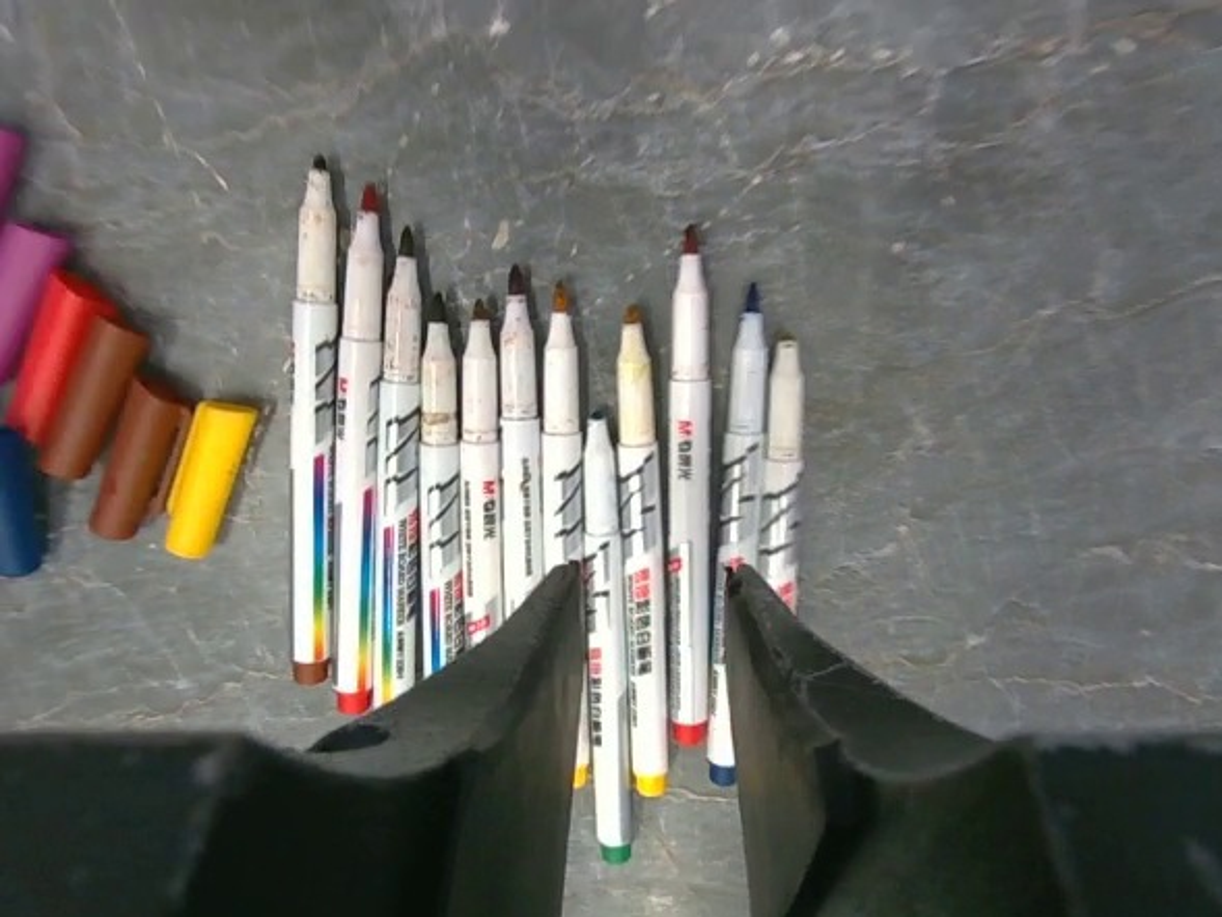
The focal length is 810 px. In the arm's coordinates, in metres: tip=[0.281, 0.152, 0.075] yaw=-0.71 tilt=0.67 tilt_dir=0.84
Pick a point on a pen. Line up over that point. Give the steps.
Pen: pixel (743, 434)
Going straight down, the gripper lands at: (651, 518)
Offset right in the image ≈ 0.023 m
Offset up in the image ≈ 0.021 m
Image right, in the arm's axes = (cos(yaw), sin(yaw)) = (cos(-0.71), sin(-0.71)) = (0.758, -0.652)
Image up, in the arm's axes = (-sin(yaw), cos(yaw)) = (0.652, 0.758)
Move = offset right × image right + offset up × image up = 0.023 × (0.758, -0.652) + 0.021 × (0.652, 0.758) = (0.031, 0.001) m
Target = tip + move = (0.281, 0.152) + (0.031, 0.001) = (0.312, 0.153) m
Distance to move = √(0.031² + 0.001²) = 0.031 m
Lined up before moving (within 0.02 m)? 0.031 ≥ 0.02, so no
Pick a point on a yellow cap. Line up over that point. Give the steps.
Yellow cap: pixel (223, 426)
Going straight down, the gripper lands at: (651, 518)
Offset right in the image ≈ -0.102 m
Offset up in the image ≈ 0.024 m
Image right, in the arm's axes = (cos(yaw), sin(yaw)) = (cos(-0.71), sin(-0.71)) = (0.758, -0.652)
Image up, in the arm's axes = (-sin(yaw), cos(yaw)) = (0.652, 0.758)
Move = offset right × image right + offset up × image up = -0.102 × (0.758, -0.652) + 0.024 × (0.652, 0.758) = (-0.062, 0.085) m
Target = tip + move = (0.281, 0.152) + (-0.062, 0.085) = (0.219, 0.237) m
Distance to move = √((-0.062)² + 0.085²) = 0.105 m
Lined up before moving (within 0.02 m)? 0.105 ≥ 0.02, so no
